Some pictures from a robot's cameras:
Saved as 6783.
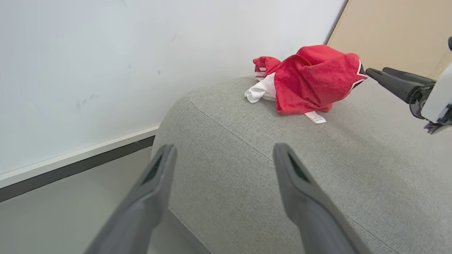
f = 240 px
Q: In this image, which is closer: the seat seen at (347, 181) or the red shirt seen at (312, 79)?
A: The seat
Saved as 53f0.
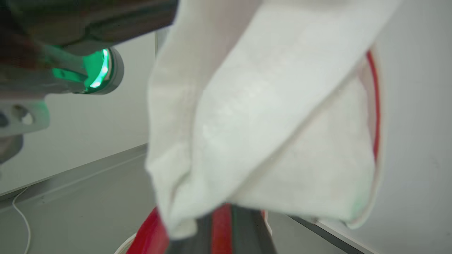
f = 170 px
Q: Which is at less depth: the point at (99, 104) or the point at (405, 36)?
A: The point at (405, 36)
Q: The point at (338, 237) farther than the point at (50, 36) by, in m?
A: Approximately 0.543 m
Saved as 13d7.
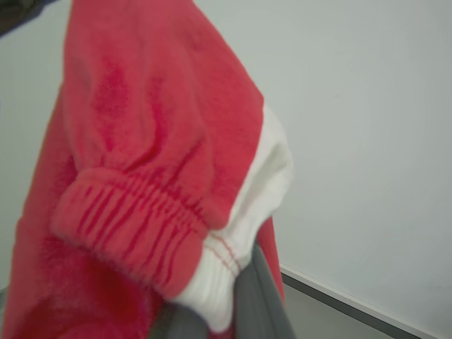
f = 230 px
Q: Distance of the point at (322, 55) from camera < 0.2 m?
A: No
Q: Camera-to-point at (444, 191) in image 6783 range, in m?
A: Approximately 0.368 m
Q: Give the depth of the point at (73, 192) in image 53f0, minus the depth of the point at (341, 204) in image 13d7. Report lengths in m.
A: 0.098 m
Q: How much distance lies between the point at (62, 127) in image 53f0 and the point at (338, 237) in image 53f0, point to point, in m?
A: Approximately 1.098 m
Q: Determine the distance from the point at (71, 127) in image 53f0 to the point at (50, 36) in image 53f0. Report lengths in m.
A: Approximately 0.752 m
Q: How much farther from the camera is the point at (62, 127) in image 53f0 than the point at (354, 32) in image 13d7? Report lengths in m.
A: 0.113 m
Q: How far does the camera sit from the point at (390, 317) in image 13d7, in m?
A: Approximately 0.553 m
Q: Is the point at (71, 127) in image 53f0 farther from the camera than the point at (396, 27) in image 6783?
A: No
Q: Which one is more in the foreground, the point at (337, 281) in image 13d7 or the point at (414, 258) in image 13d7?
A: The point at (414, 258) in image 13d7
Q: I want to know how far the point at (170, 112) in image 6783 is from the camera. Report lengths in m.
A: Approximately 0.455 m
